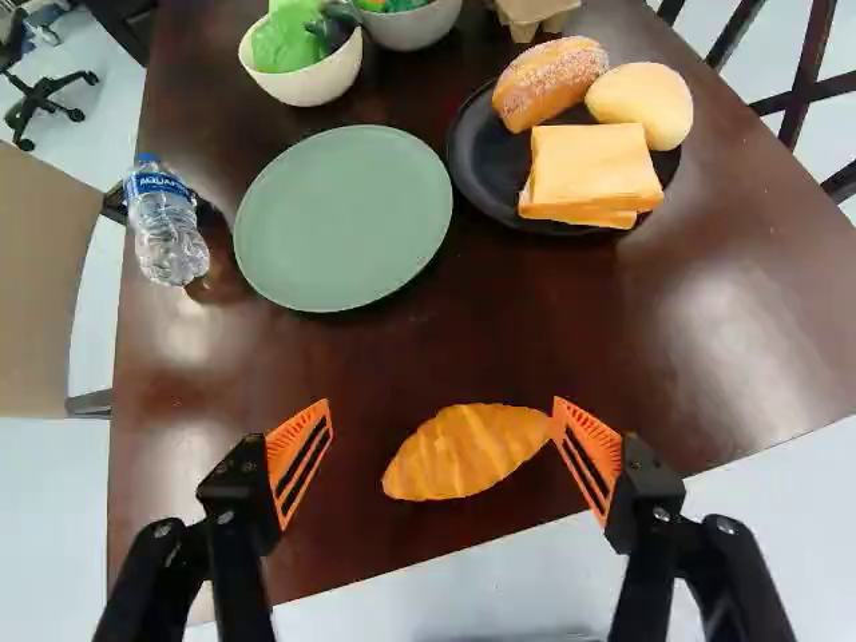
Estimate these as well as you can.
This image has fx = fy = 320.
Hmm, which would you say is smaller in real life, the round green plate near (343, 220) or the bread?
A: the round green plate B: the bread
B
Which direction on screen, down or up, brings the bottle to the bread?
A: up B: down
A
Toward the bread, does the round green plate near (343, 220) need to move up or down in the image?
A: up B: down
A
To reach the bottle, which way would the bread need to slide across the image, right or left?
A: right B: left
B
